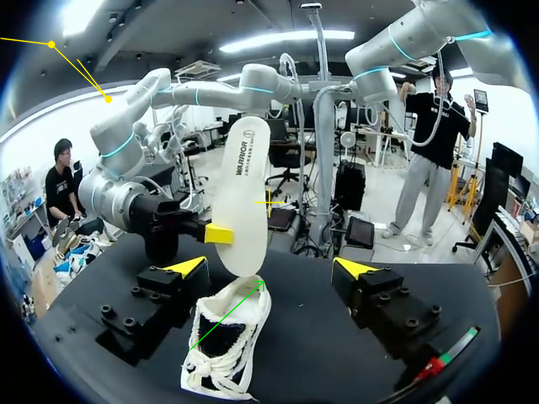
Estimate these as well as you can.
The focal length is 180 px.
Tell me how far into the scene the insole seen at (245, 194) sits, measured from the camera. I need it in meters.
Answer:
0.249
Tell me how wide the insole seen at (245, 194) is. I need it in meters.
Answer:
0.074
